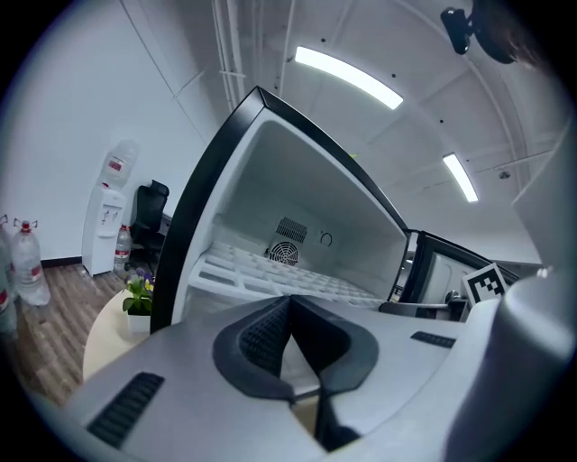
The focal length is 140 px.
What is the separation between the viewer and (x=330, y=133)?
8.683ft

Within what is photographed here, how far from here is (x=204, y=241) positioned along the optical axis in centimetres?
10.9

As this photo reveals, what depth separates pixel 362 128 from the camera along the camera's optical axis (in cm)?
214.6

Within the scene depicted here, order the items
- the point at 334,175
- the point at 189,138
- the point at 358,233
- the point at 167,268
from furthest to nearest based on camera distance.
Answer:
the point at 189,138
the point at 358,233
the point at 334,175
the point at 167,268

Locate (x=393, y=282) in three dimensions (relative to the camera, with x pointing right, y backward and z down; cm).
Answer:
(23.7, -25.3, 11.9)

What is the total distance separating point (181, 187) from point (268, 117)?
275.3 centimetres

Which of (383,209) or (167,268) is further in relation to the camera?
(383,209)

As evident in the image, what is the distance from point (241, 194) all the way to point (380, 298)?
40.2cm

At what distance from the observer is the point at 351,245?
1.284 feet

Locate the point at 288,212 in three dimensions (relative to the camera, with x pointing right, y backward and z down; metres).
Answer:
(-0.002, -0.353, -0.047)

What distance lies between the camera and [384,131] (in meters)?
1.943

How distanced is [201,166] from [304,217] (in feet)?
0.999

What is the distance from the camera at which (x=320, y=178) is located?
0.186 metres

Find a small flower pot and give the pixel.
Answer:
[137, 305]

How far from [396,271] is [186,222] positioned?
1.239ft

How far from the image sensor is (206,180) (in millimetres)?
96

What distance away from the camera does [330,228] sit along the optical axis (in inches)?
16.43
